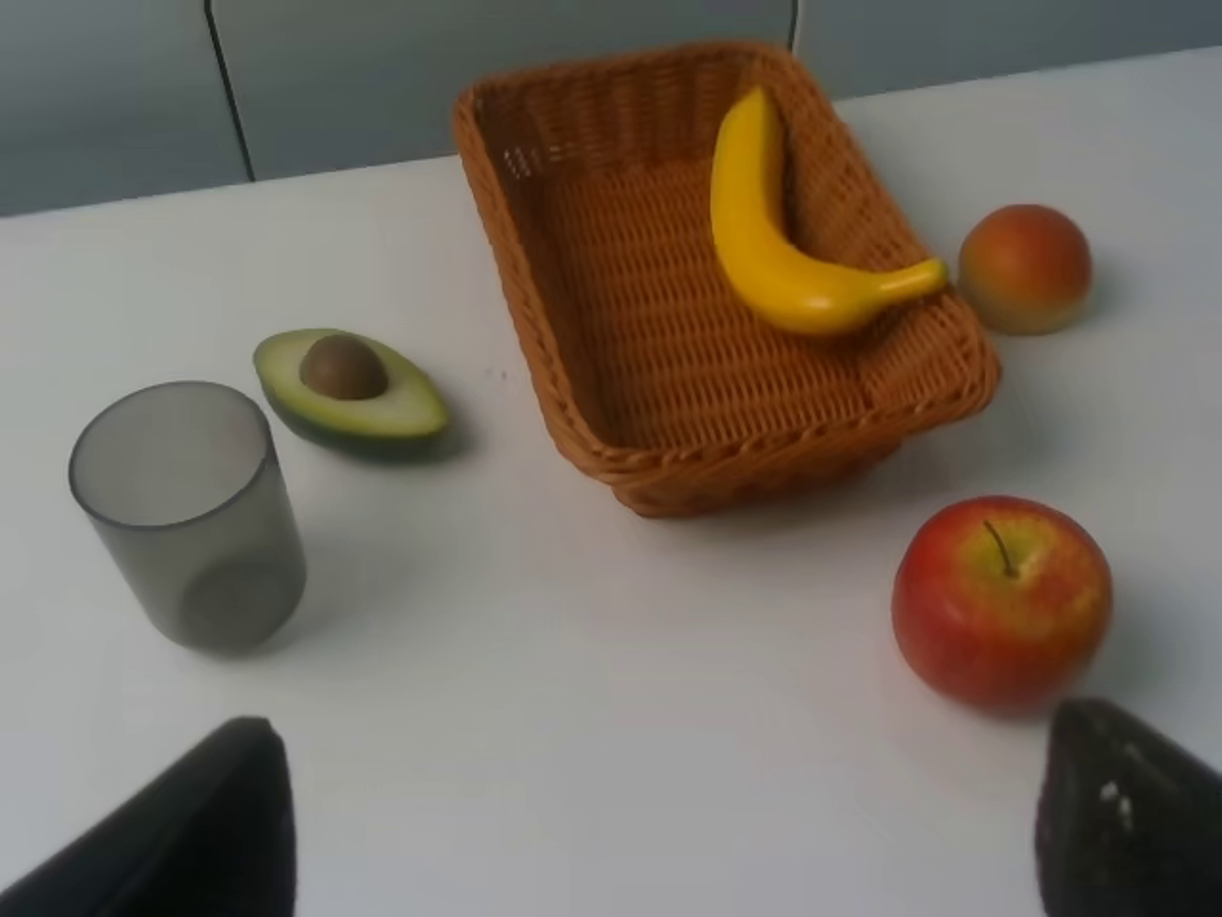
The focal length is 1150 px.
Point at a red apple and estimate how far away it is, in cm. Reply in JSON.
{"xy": [1003, 598], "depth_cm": 42.6}
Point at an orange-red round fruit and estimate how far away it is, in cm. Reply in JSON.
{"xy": [1028, 268], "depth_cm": 58.1}
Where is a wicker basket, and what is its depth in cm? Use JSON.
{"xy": [766, 469], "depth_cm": 46.4}
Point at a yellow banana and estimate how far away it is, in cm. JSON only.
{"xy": [774, 232], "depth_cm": 56.7}
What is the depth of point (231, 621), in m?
0.449
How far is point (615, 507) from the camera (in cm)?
52.5
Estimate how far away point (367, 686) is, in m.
0.463
